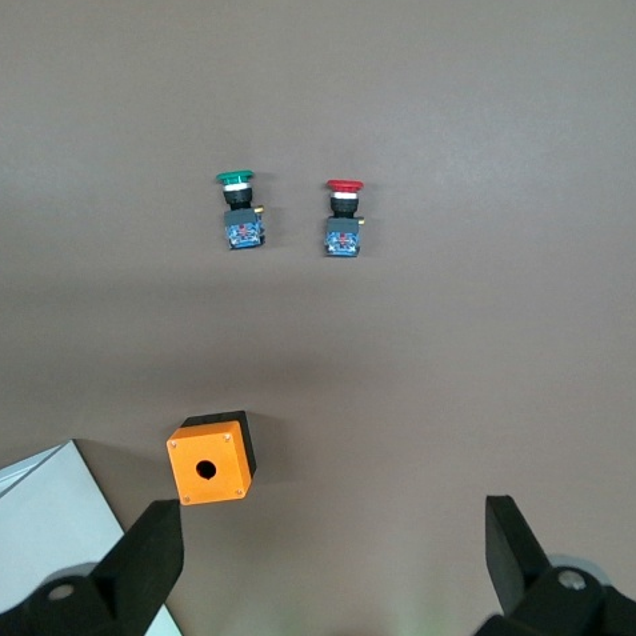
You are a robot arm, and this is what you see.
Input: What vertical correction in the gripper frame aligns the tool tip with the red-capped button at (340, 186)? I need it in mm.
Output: 151 millimeters up
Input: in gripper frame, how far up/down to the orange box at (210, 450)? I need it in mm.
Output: 125 millimeters down
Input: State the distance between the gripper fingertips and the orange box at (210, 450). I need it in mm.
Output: 423 millimeters
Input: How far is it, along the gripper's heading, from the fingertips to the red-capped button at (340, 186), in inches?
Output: 15.1 inches
